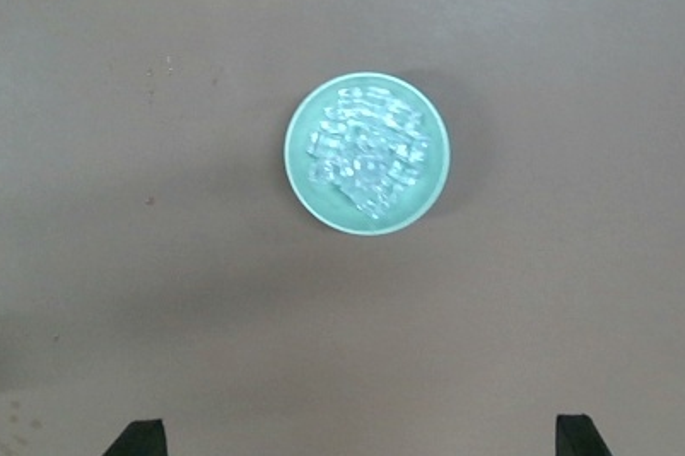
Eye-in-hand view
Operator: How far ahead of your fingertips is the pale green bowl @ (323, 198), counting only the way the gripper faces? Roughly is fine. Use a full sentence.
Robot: Only counting the approach direction, the pale green bowl @ (323, 198) is forward of the fingertip plane by 40 cm.
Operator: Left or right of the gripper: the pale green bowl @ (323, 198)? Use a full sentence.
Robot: To line up with the pale green bowl @ (323, 198), the gripper must shift left.
